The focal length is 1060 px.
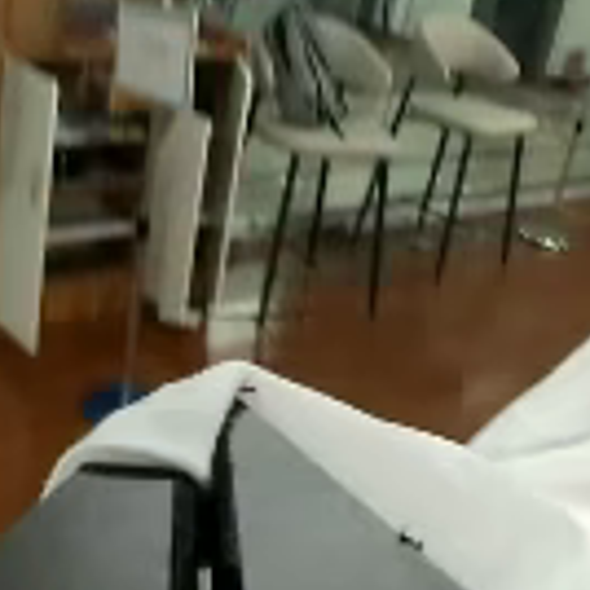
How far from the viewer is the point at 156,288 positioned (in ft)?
11.777

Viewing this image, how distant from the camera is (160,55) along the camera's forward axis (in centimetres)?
282.0

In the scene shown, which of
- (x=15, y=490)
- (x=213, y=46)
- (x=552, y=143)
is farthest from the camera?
(x=552, y=143)

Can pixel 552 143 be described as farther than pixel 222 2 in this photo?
Yes

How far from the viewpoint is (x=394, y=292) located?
430.4 cm

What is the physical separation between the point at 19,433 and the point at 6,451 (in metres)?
0.093

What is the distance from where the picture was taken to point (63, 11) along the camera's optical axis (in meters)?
3.089

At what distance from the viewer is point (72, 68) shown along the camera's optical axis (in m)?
3.196

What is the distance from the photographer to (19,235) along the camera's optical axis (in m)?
3.189

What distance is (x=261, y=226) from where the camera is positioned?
4.074 m

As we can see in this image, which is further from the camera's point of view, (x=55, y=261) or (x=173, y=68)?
(x=55, y=261)

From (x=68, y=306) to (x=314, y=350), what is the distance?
866mm

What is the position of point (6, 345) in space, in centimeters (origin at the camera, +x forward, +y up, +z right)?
(342.8, -16.8, -94.7)

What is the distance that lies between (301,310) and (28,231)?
3.888ft

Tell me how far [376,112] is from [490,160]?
111.8cm

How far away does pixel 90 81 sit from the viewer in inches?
127.74

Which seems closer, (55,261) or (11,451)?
(11,451)

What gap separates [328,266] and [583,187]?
6.072 feet

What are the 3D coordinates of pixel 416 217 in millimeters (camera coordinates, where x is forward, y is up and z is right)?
(4760, 344, 537)

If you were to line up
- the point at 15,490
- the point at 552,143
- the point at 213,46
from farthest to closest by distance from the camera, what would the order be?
the point at 552,143 → the point at 213,46 → the point at 15,490

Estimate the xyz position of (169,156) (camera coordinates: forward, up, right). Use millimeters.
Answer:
(3385, 448, -404)

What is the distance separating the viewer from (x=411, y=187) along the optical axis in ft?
15.357

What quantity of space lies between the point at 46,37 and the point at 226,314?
4.044ft
